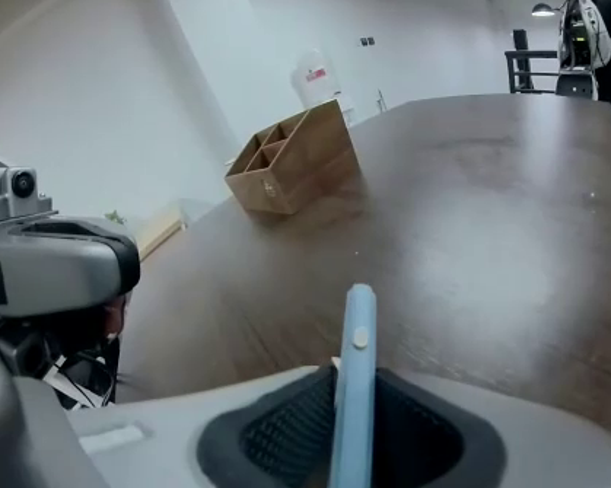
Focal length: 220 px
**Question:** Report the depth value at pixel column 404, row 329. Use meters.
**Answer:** 0.109 m

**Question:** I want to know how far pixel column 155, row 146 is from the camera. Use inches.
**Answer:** 54.2 in

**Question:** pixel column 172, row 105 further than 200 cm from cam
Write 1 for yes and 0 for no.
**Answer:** 0

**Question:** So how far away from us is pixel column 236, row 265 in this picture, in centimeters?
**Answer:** 25.5 cm

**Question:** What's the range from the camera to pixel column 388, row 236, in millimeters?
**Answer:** 178 mm

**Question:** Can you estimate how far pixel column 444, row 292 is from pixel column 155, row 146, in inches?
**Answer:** 72.3 in

